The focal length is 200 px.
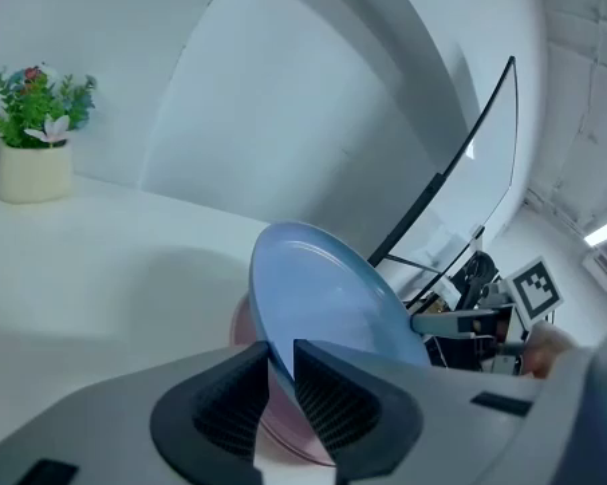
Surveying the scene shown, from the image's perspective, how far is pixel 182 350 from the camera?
165mm

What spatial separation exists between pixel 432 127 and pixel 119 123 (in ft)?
3.938

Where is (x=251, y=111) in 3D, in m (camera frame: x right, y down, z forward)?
(-0.137, -0.363, 0.488)

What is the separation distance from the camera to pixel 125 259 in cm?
19.6

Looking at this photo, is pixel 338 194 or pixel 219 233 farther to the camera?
pixel 338 194

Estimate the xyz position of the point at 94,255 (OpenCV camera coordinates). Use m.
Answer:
(-0.247, 0.015, 0.168)

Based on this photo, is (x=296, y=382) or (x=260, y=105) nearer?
(x=296, y=382)

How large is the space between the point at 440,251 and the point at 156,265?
4.130 ft

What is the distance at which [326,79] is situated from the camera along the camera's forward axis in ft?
1.726

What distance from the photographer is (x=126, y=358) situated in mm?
124

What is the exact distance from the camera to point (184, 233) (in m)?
0.304

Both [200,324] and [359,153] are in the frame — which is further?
[359,153]

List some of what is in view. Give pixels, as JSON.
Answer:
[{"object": "pink plate", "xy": [290, 426]}]

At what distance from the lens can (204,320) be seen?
8.14 inches

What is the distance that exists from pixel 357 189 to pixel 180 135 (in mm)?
735

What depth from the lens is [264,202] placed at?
699 mm

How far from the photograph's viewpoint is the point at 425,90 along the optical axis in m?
0.701

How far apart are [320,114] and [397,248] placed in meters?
0.534
